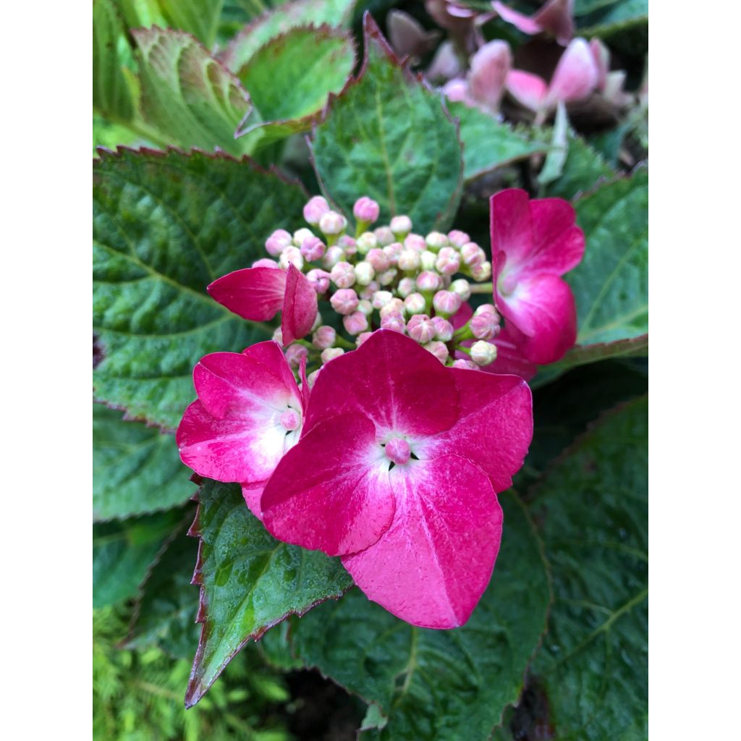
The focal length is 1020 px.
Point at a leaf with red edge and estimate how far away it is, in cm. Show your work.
Position in the image: (247, 582)
Edge pixels: (194, 704), (239, 486)
Size in the image = sqrt((239 - 194)^2 + (704 - 486)^2) = 223 px
Actual size: about 3.7 cm
Depth = focal length * actual size / size in the image = 1020 * 3.7 / 223 = 16.9 cm
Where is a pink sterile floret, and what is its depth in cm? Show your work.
Position in the image: (403, 475)
Edge pixels: (403, 618), (405, 338)
Size in the image = sqrt((405 - 403)^2 + (618 - 338)^2) = 280 px
Actual size: about 4.5 cm
Depth = focal length * actual size / size in the image = 1020 * 4.5 / 280 = 16.4 cm
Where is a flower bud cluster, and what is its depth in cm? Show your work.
Position in the image: (386, 282)
Edge pixels: (266, 242), (497, 322)
Size in the image = sqrt((497 - 266)^2 + (322 - 242)^2) = 244 px
Actual size: about 4.6 cm
Depth = focal length * actual size / size in the image = 1020 * 4.6 / 244 = 19.2 cm
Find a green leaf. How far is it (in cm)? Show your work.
Position in the image: (173, 270)
Edge pixels: (130, 414), (206, 156)
Size in the image = sqrt((206 - 130)^2 + (414 - 156)^2) = 269 px
Actual size: about 5.4 cm
Depth = focal length * actual size / size in the image = 1020 * 5.4 / 269 = 20.5 cm
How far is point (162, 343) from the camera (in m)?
0.209
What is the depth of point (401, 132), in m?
0.221
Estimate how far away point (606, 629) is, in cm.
24.5
